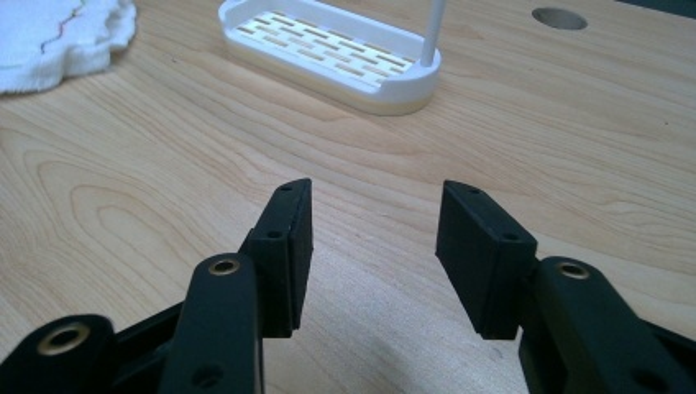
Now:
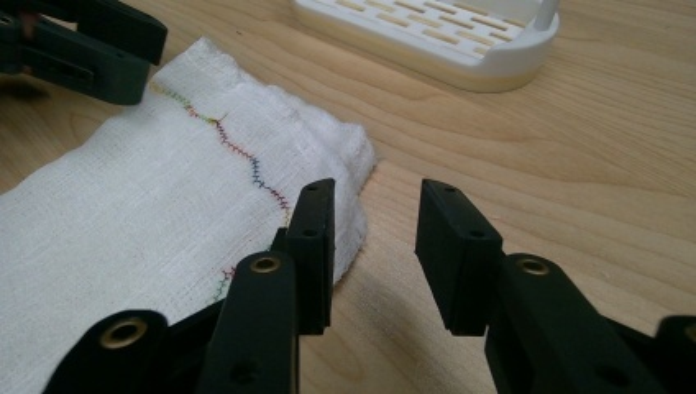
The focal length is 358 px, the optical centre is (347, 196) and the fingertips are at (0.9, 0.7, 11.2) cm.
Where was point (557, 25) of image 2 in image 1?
[438, 63]
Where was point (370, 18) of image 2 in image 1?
[291, 53]
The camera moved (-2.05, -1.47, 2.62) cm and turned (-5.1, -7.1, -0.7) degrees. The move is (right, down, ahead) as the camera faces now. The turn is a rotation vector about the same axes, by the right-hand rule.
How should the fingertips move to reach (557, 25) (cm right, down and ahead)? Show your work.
In image 1: (438, 63)
Lens distortion: small
With the camera's turn undone = (438, 63) rotated by (5.1, 7.1, 0.7) degrees = (494, 20)
Parallax in x = 494 − 557 = -63 px
Pixels from centre = 494 − 347 = 147 px
Depth = (focal length × move right − pixels from centre × move ahead) ÷ parallax = (358 × (-2.05) − 147 × 2.62) ÷ (-63) = (-733.9 − 385.14) ÷ (-63) = -1119.04 ÷ (-63) = 17.8 cm
Right of the camera ≈ 10.6 cm
Down from the camera ≈ -8.6 cm
Offset = (right, down, depth) − fingertips = (10.6, -8.6, 17.8) − (0.9, 0.7, 11.2) = (9.7, -9.3, 6.6) cm
Would closing now pinch that exact spot? no
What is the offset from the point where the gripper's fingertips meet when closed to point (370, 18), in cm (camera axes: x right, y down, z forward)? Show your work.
In image 1: (291, 53)
Lens distortion: small
With the camera's turn undone = (291, 53) rotated by (5.1, 7.1, 0.7) degrees = (336, 16)
Parallax in x = 336 − 370 = -34 px
Pixels from centre = 336 − 347 = -11 px
Depth = (focal length × move right − pixels from centre × move ahead) ÷ parallax = (358 × (-2.05) − (-11) × 2.62) ÷ (-34) = (-733.9 − (-28.82)) ÷ (-34) = -705.08 ÷ (-34) = 20.7 cm
Right of the camera = (x − centre x) × depth ÷ focal length = (370 − 347) × 20.7 ÷ 358 = 1.3 cm
Down from the camera = (y − centre y) × depth ÷ focal length = (18 − 196) × 20.7 ÷ 358 = -10.3 cm
Offset = (right, down, depth) − fingertips = (1.3, -10.3, 20.7) − (0.9, 0.7, 11.2) = (0.4, -11.0, 9.5) cm
Would closing now pinch that exact spot? no
